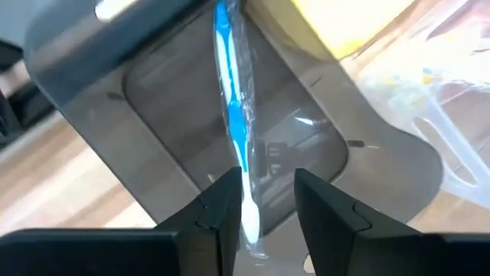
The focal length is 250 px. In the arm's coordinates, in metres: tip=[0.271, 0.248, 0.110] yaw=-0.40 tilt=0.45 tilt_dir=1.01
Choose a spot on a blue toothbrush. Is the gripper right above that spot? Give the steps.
Blue toothbrush: pixel (225, 43)
Spot straight below the gripper: (253, 176)
Error right in the picture ~ -0.021 m
Error up in the picture ~ 0.100 m
Picture right, in the arm's axes = (cos(yaw), sin(yaw)) = (cos(-0.40), sin(-0.40)) = (0.921, -0.389)
Picture up, in the arm's axes = (-sin(yaw), cos(yaw)) = (0.389, 0.921)
Move = error right * picture right + error up * picture up = -0.021 * (0.921, -0.389) + 0.100 * (0.389, 0.921) = (0.020, 0.100) m
Goal = tip + move = (0.271, 0.248) + (0.020, 0.100) = (0.291, 0.348) m
Length of the move = sqrt(0.020**2 + 0.100**2) = 0.102 m
Lined up (within 0.02 m)? 0.102 >= 0.02, so no
